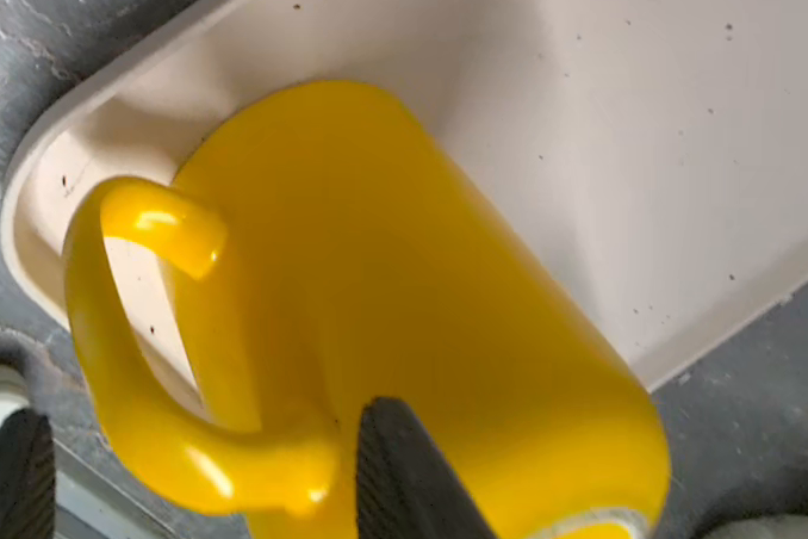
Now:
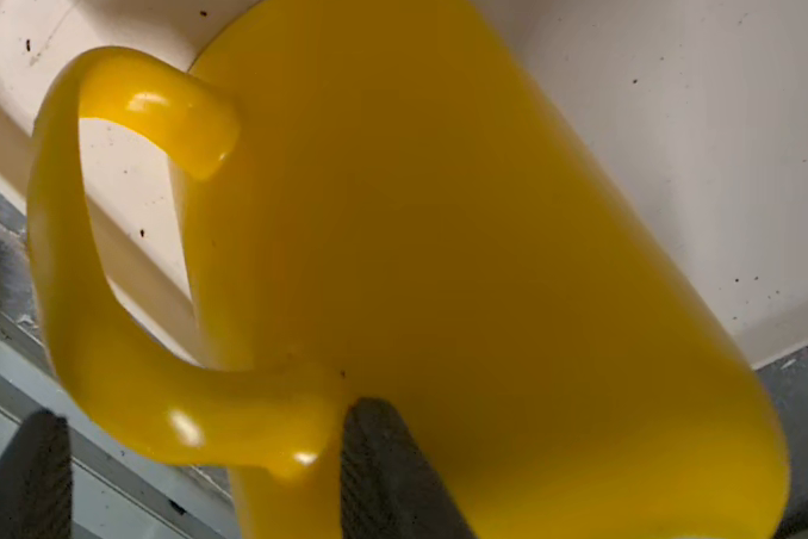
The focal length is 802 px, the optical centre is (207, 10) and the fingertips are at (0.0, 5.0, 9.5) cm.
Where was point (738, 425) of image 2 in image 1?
[625, 412]
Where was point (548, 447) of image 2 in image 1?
[488, 447]
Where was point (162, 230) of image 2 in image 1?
[166, 327]
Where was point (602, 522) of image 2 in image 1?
[534, 503]
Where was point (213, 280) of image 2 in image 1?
[215, 362]
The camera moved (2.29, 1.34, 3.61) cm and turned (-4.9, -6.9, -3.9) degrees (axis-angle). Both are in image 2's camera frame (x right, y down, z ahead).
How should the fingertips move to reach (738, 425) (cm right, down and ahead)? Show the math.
Match in image 1: (625, 412)
Lens distortion: small, but non-square pixels can throw off triangulation
Depth ≈ 10.0 cm
Right of the camera ≈ 6.6 cm
Down from the camera ≈ 4.9 cm
Offset = (right, down, depth) - fingertips = (6.6, 4.9, 10.0) - (0.0, 5.0, 9.5) = (6.6, -0.1, 0.5) cm
Between the fingers? no
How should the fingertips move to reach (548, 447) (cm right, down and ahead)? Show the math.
Match in image 1: (488, 447)
Lens distortion: small, but non-square pixels can throw off triangulation
Depth ≈ 9.5 cm
Right of the camera ≈ 4.0 cm
Down from the camera ≈ 4.9 cm
Offset = (right, down, depth) - fingertips = (4.0, 4.9, 9.5) - (0.0, 5.0, 9.5) = (4.0, -0.1, 0.0) cm
Between the fingers? maybe
